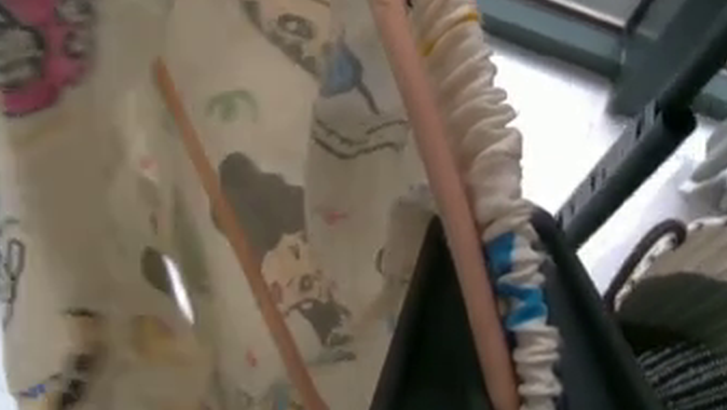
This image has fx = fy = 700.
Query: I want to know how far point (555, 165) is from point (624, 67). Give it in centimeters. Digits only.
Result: 22.0
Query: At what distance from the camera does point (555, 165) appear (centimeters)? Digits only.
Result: 118.6
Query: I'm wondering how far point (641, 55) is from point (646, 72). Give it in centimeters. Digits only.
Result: 3.0
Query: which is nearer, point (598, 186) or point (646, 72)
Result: point (598, 186)
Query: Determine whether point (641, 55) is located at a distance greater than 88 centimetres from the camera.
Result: Yep.
